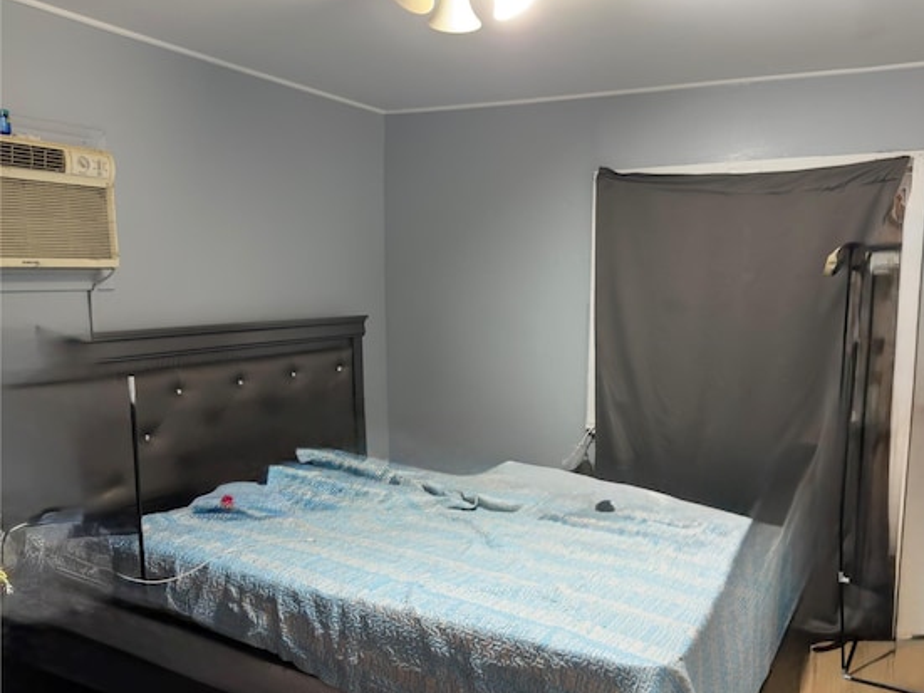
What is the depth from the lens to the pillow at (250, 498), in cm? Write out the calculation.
Edge pixels: (191, 506), (281, 506)
Physical size across the view: about 29.1 cm
Apparent size = 281 - 191 = 90 px
Focal length: about 700 px
Distance = focal length * physical size / apparent size = 700 * 29.1 / 90 = 226.3 cm
